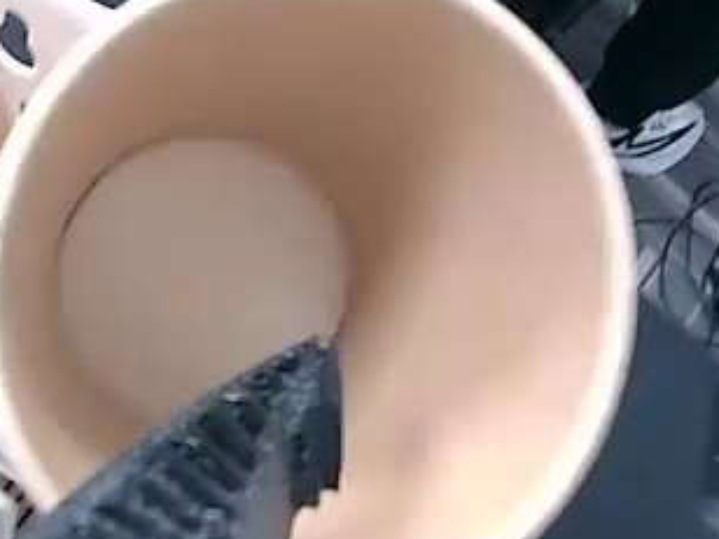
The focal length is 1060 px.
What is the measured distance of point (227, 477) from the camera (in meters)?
0.11

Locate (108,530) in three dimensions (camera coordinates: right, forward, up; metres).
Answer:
(-0.022, 0.099, -0.023)

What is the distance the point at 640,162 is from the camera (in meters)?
1.20

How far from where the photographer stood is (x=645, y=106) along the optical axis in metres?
1.13

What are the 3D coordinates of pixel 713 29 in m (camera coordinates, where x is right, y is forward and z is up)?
(0.355, 1.033, 0.241)

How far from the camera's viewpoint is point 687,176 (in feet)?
4.05

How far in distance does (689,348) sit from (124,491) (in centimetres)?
32.6

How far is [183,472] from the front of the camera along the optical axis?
0.11 meters

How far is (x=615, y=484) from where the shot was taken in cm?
36.6

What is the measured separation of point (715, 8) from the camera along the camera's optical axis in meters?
1.02

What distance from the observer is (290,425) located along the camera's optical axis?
0.12 metres

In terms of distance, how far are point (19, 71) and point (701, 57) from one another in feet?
3.14
